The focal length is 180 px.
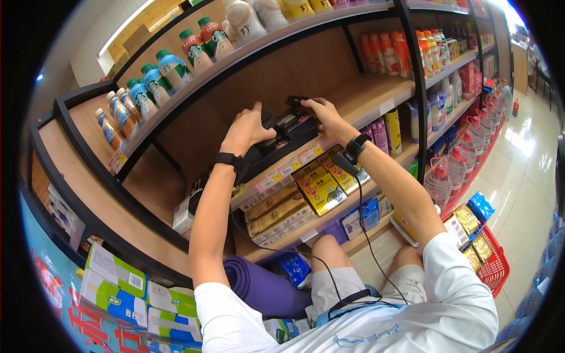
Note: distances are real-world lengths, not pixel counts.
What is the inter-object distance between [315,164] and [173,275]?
750 mm

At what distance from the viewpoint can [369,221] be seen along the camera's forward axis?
857mm

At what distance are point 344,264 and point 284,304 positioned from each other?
30.0 cm

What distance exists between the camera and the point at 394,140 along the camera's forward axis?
70.6cm

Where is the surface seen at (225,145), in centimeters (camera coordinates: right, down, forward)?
(-15.0, -6.6, 36.9)

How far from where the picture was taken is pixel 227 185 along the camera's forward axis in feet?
1.133

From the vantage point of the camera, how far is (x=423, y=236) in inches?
9.99

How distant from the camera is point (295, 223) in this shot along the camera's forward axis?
708 mm

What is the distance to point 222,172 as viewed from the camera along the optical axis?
343 millimetres

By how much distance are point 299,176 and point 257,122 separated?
0.472 metres

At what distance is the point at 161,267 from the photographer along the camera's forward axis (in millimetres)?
413

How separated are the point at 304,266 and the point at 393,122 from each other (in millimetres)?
740

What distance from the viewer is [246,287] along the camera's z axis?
46.3 cm

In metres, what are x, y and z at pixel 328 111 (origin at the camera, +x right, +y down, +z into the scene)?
(0.081, -0.160, 0.424)

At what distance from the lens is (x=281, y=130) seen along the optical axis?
1.802 ft

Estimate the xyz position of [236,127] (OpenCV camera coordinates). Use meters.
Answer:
(-0.133, -0.111, 0.387)

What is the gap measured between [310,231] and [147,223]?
2.059ft

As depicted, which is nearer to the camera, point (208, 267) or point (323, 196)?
point (208, 267)

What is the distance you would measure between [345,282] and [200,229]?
573 mm
